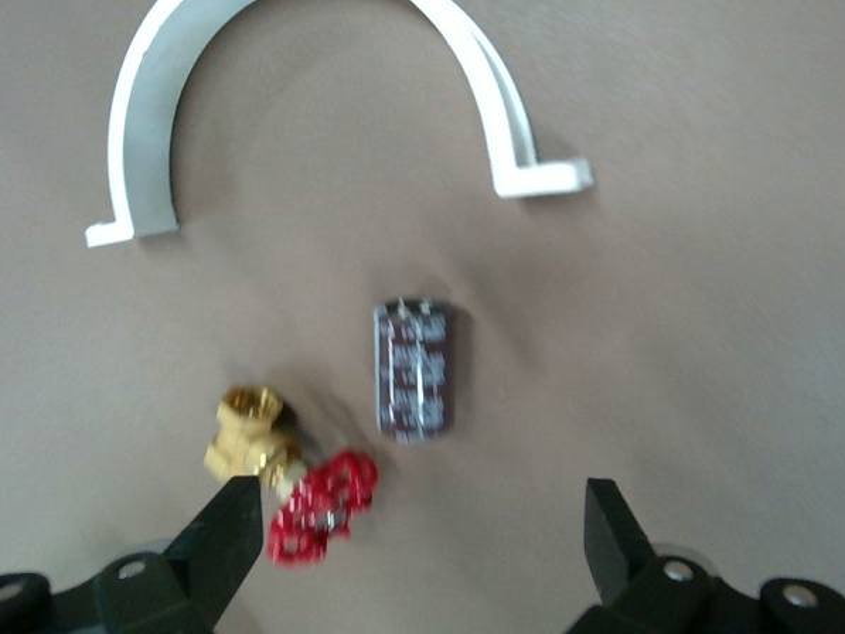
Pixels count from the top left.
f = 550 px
Does the right half of the photo contain less or more of the brass valve than the left half?
Answer: less
Facing the same way as the lens, would the brass valve be off to your left or right?
Answer: left
